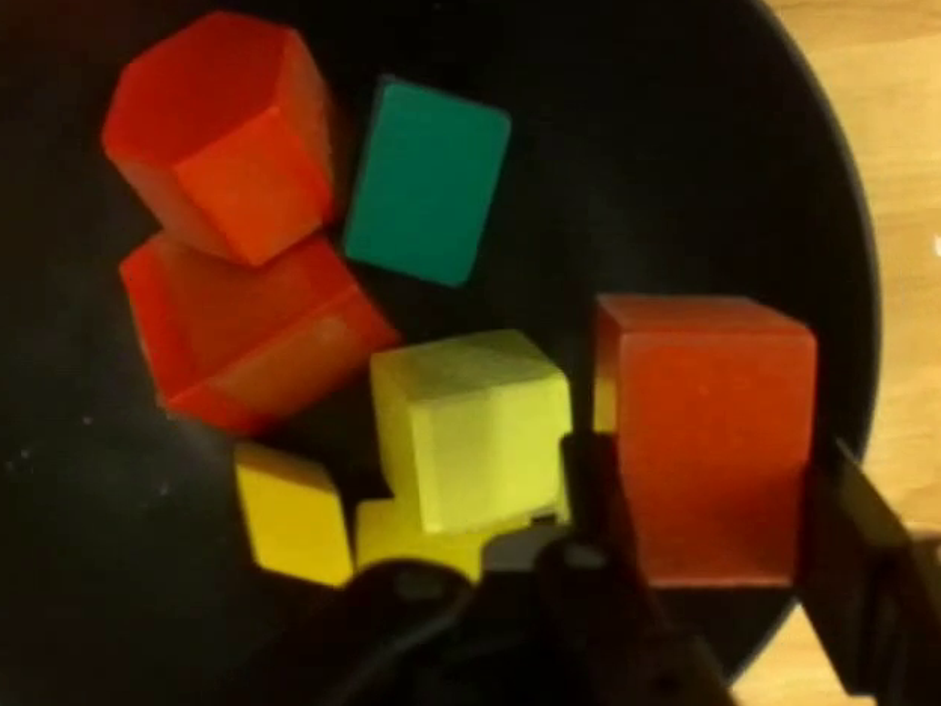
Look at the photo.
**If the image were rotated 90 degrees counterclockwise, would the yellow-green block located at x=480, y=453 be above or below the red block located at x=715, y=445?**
Below.

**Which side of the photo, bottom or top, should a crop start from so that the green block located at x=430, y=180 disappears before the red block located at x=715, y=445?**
Top.

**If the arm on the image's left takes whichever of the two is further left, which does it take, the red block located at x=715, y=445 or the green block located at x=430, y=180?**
The green block.

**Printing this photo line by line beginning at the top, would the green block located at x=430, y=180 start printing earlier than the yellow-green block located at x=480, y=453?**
Yes.

